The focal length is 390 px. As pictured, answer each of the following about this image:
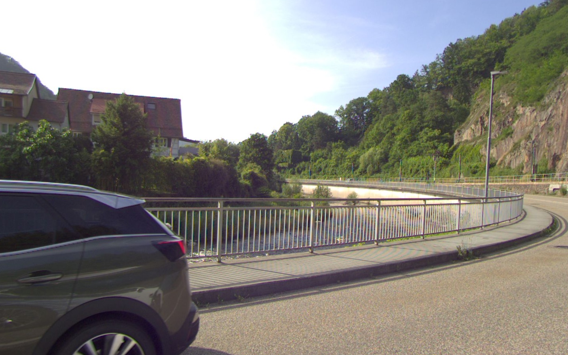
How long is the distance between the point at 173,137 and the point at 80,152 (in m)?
19.9

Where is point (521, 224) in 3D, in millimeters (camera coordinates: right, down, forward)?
(9954, 1925, 16925)

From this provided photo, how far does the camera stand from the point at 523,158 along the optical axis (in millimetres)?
79122

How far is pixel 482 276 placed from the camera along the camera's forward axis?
25.2ft

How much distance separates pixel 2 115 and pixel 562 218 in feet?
164

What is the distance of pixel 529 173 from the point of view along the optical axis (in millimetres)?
72132

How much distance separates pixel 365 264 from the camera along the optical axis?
7.81 m

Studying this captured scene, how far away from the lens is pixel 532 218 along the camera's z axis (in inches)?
788

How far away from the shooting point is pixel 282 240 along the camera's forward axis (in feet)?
27.6

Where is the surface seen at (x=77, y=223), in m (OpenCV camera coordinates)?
(-1.43, 0.30, 2.61)

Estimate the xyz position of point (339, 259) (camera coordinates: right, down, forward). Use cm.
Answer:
(112, 164, 810)

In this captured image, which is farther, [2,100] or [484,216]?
[2,100]

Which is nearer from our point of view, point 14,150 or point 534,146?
point 14,150

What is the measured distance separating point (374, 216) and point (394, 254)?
5.20 ft

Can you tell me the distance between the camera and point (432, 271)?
8.11m

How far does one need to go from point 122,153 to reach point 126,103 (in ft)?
17.6

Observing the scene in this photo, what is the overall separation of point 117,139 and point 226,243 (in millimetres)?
40466

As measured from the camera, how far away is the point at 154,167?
4363 cm

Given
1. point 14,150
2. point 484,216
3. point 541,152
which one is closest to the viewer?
point 484,216

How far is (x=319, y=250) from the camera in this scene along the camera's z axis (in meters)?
9.02

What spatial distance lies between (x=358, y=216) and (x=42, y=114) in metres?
44.5

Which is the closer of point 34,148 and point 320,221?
point 320,221

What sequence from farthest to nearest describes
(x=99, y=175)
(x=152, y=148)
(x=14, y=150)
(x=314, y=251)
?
(x=152, y=148) > (x=99, y=175) > (x=14, y=150) > (x=314, y=251)
